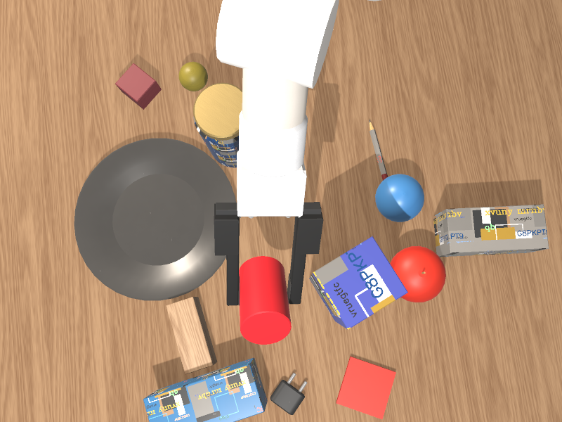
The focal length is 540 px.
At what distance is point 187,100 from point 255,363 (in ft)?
1.309

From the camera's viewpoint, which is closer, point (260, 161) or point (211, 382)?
point (260, 161)

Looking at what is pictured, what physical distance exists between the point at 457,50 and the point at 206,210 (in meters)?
0.449

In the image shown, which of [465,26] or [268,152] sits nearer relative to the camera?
[268,152]

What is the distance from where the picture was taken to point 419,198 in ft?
2.380

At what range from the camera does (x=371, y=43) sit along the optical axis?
824 mm

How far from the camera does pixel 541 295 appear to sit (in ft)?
2.486

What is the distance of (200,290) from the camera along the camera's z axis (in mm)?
774

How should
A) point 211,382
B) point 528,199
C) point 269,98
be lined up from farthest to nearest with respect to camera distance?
point 528,199 → point 211,382 → point 269,98

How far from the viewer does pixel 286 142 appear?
431 millimetres

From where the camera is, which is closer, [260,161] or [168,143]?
[260,161]

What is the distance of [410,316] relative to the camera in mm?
759

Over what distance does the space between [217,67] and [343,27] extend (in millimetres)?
202

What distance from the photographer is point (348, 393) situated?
0.737m

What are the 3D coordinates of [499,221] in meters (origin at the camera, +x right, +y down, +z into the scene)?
(0.285, 0.014, 0.705)

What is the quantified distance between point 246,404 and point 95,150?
42.8 centimetres

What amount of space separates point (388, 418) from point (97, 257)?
0.463 meters

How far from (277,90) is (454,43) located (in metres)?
0.520

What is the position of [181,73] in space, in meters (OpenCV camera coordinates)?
(-0.145, -0.200, 0.786)

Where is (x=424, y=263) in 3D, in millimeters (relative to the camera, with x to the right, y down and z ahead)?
(186, 68, 702)

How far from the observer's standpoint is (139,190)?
79.5 centimetres

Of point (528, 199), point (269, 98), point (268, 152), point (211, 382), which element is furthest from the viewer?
point (528, 199)

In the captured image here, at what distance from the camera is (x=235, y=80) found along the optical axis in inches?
32.35
